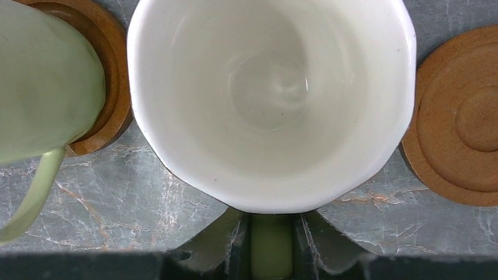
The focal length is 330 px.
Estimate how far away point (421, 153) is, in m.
0.205
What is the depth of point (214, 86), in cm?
11.6
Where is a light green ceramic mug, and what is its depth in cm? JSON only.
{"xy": [30, 87], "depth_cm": 14.6}
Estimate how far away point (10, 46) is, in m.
0.137
